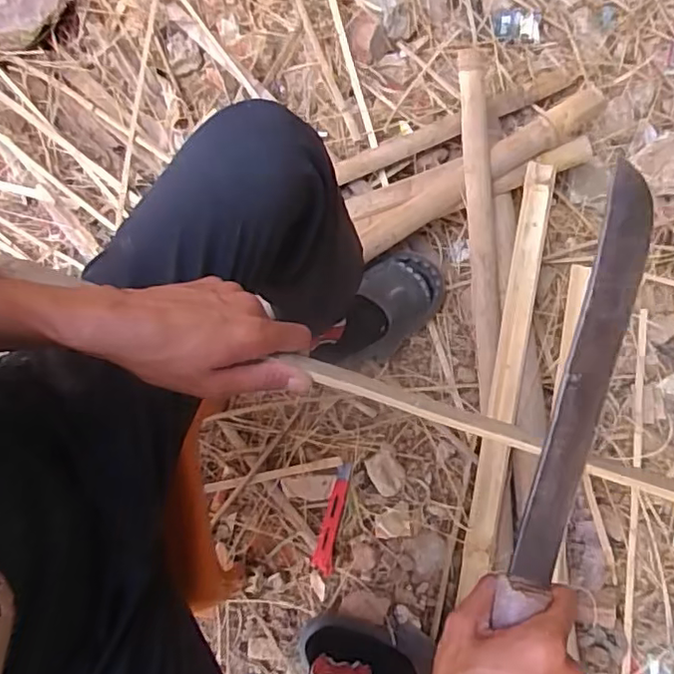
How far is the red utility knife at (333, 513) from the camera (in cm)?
91.2
